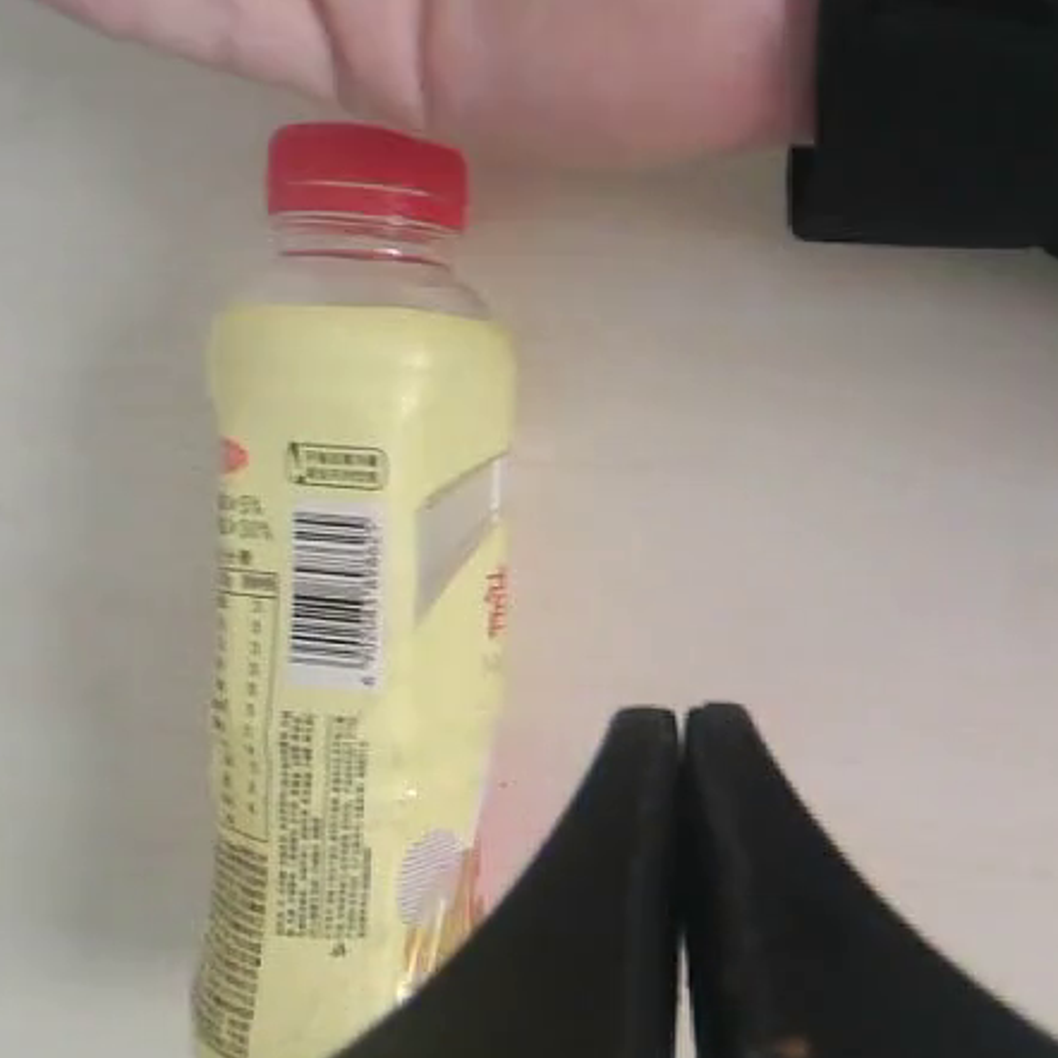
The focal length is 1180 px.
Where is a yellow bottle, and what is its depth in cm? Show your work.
Location: (365, 374)
Edge pixels: (219, 603), (506, 611)
Size in the image = sqrt((506 - 219)**2 + (611 - 603)**2) = 287 px
True size ~ 5.7 cm
Distance from the camera = focal length * true size / size in the image = 1180 * 5.7 / 287 = 23.4 cm
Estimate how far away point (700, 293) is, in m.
0.280
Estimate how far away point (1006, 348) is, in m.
0.276
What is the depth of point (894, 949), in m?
0.075
